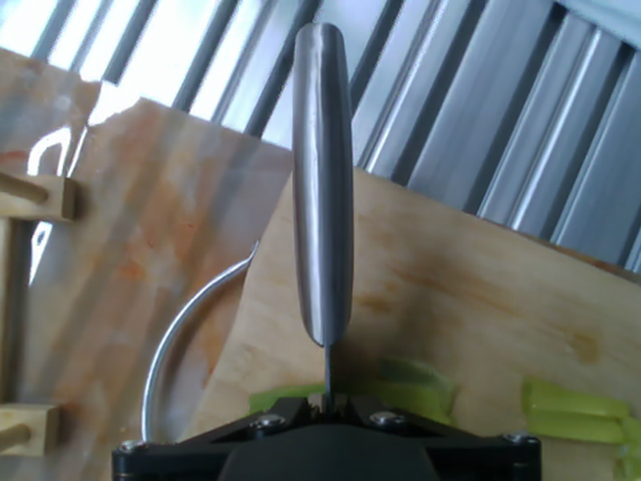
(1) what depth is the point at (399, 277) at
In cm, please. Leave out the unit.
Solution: 28.3
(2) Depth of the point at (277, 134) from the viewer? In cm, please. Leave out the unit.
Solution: 31.3
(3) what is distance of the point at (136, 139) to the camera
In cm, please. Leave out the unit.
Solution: 31.5
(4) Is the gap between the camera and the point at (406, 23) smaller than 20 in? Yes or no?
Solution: Yes.
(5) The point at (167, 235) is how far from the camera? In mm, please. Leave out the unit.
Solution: 310
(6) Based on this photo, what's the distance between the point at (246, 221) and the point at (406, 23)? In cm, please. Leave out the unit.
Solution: 13.3
